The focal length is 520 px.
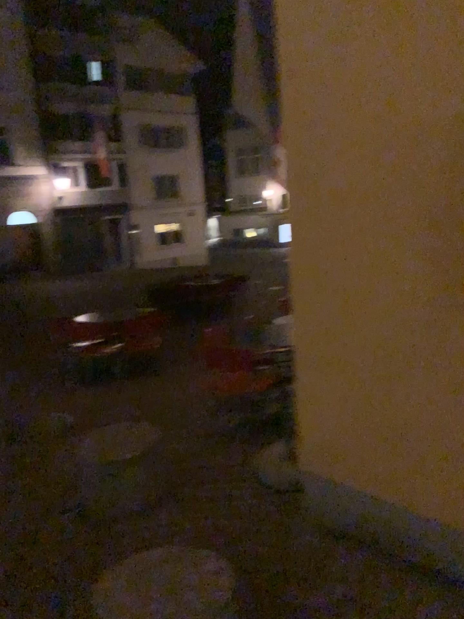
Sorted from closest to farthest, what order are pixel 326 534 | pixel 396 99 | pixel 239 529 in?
1. pixel 396 99
2. pixel 326 534
3. pixel 239 529

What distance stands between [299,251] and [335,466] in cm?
104

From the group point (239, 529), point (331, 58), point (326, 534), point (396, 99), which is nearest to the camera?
point (396, 99)

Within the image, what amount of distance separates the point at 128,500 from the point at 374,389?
5.22 ft

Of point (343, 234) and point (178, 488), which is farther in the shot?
point (178, 488)

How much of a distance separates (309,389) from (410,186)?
3.52 ft

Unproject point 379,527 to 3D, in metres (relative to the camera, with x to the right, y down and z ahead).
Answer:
(0.68, 1.02, 2.37)

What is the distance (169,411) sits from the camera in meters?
4.71

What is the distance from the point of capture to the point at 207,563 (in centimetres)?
180

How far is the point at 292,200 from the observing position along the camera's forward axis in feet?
7.78

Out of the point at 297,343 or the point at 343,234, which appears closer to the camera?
the point at 343,234

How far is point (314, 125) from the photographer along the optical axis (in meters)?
2.19

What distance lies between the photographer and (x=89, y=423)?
14.9 ft

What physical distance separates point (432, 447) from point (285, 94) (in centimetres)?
162

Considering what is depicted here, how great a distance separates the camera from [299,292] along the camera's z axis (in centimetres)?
244

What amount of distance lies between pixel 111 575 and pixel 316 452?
1160mm

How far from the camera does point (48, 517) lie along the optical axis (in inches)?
117

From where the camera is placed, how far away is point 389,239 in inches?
81.1

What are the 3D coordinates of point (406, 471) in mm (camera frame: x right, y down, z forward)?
(747, 720, 2211)

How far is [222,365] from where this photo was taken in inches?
158

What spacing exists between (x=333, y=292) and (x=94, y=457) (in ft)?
5.45

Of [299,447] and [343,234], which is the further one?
[299,447]

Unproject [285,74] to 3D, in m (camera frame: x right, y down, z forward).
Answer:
(0.23, -0.99, 2.24)
